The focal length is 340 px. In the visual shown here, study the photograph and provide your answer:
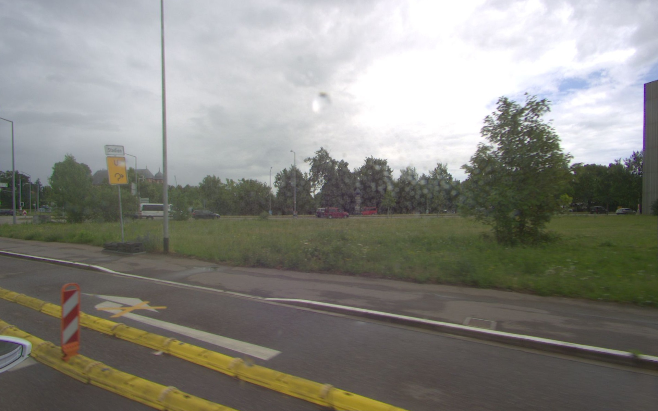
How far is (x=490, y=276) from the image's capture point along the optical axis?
21.0 feet

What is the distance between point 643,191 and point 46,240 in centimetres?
9249

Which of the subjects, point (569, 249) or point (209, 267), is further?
point (569, 249)

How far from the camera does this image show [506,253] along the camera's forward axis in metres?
10.0

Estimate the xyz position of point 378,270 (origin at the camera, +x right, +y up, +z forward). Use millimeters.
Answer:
(1095, -1260, 7567)

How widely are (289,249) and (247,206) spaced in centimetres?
7073

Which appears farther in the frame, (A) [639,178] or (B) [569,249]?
(A) [639,178]

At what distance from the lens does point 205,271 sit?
332 inches

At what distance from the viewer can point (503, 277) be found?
6.41 meters

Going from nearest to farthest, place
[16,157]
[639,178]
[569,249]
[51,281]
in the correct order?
1. [51,281]
2. [569,249]
3. [16,157]
4. [639,178]

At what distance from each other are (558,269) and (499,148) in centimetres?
713

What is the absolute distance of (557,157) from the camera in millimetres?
10584

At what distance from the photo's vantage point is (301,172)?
75.5m

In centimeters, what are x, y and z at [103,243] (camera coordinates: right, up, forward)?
(-882, -118, 1314)

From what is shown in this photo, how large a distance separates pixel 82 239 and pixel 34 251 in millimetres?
2733

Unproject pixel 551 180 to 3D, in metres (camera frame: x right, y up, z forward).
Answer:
(8.29, 1.13, 12.52)

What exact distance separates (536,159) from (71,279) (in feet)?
44.4

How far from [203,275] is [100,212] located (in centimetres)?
2761

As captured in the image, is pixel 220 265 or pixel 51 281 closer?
pixel 51 281

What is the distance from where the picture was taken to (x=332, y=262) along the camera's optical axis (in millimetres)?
8004

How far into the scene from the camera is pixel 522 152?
12809 mm

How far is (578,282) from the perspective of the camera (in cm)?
594

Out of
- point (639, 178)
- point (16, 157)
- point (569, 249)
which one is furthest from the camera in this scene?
point (639, 178)
